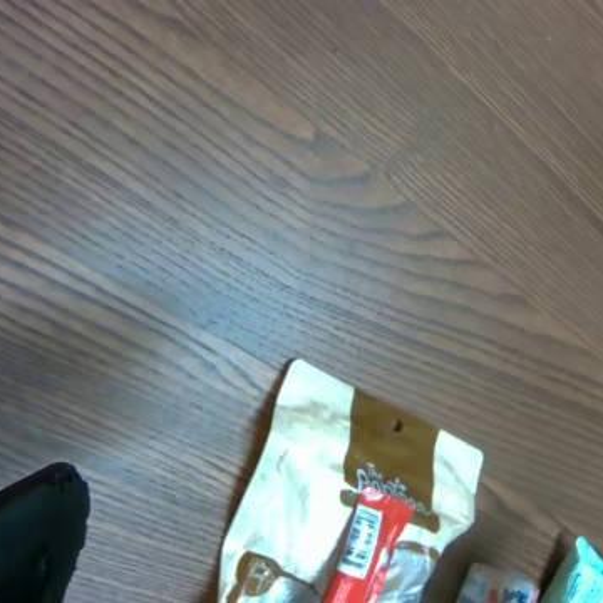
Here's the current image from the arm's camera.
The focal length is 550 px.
<question>How far is it, along the gripper's heading, from the fingertips to the beige snack bag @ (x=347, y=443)? Use millimetres. A rough figure will do. Return JSON.</question>
<answer>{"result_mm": 152}</answer>
<question>left/right distance from the fingertips to the beige snack bag
Use millimetres. A rough figure will do. Return JSON. Count right as positive.</question>
<answer>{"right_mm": -9}</answer>
